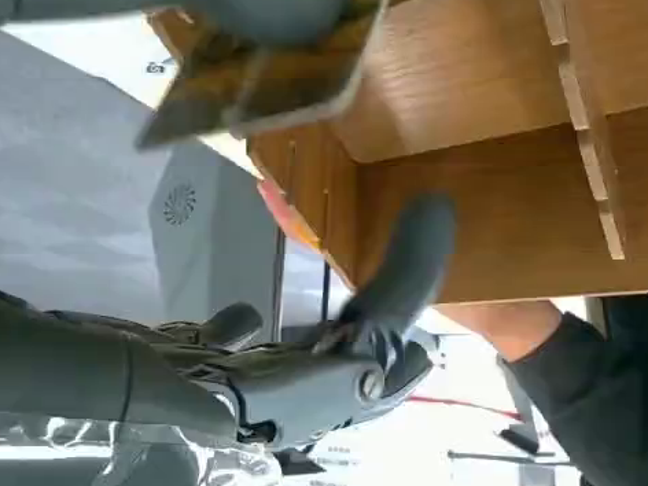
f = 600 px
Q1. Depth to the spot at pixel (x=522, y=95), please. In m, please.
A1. It's roughly 0.202 m from the lens.

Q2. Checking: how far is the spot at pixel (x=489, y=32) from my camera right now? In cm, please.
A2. Depth: 18.5 cm.

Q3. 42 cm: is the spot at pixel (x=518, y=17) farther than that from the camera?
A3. No.

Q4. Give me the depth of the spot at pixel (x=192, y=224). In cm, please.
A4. That's 122.7 cm.

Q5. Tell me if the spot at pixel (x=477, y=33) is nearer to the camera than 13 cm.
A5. No.

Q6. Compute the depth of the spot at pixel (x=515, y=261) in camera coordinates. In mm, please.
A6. 203 mm, roughly.

